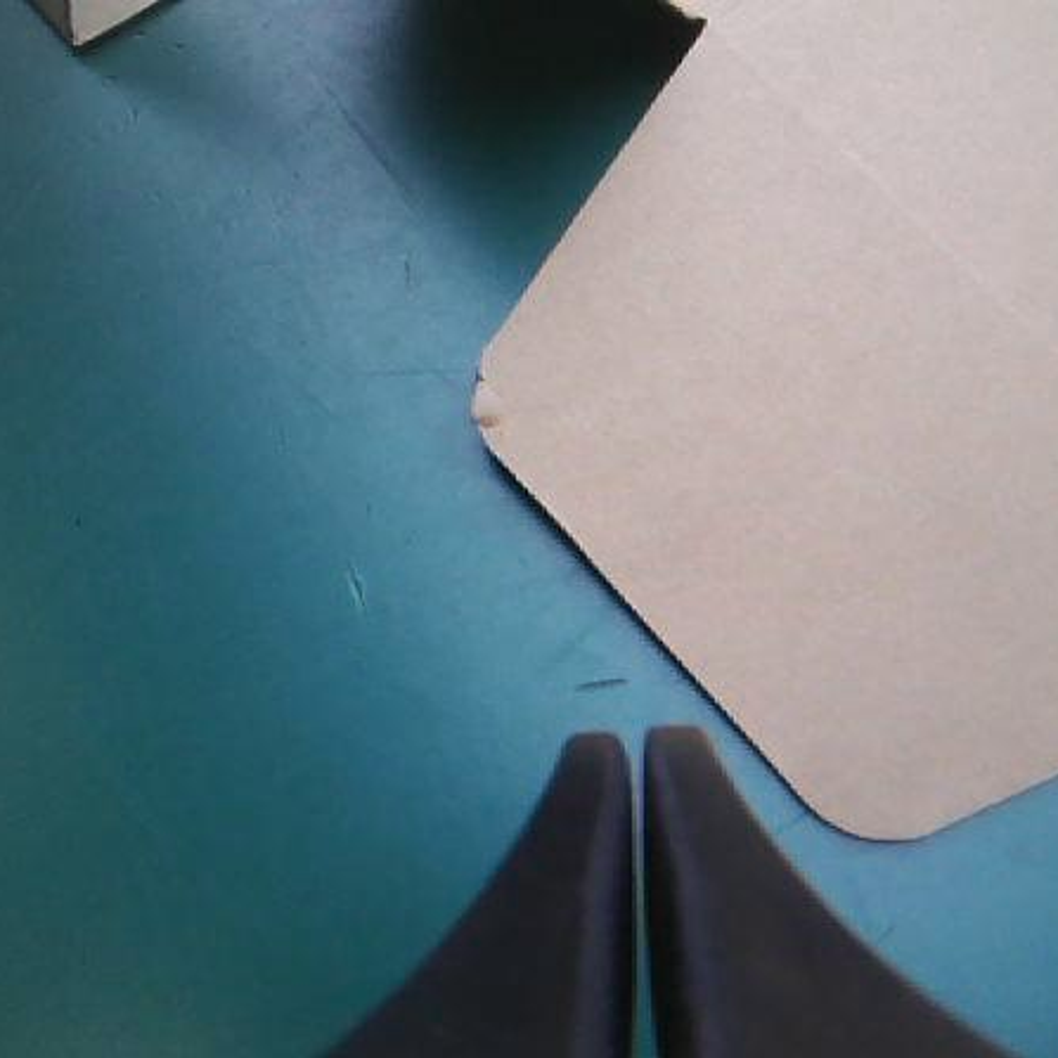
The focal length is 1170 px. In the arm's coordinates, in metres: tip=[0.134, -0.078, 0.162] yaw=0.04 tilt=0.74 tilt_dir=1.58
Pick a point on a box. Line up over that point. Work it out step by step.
Box: pixel (938, 427)
Going straight down, the gripper lands at: (620, 884)
Error right in the picture ≈ 0.066 m
Error up in the picture ≈ 0.086 m
Picture right, in the arm's axes = (cos(yaw), sin(yaw)) = (cos(0.04), sin(0.04)) = (0.999, 0.040)
Picture up, in the arm's axes = (-sin(yaw), cos(yaw)) = (-0.040, 0.999)
Move = error right × picture right + error up × picture up = 0.066 × (0.999, 0.040) + 0.086 × (-0.040, 0.999) = (0.062, 0.089) m
New position = tip + move = (0.134, -0.078) + (0.062, 0.089) = (0.196, 0.011) m
Length of the move = √(0.062² + 0.089²) = 0.108 m
Lined up already (within 0.02 m)? 0.108 ≥ 0.02, so no
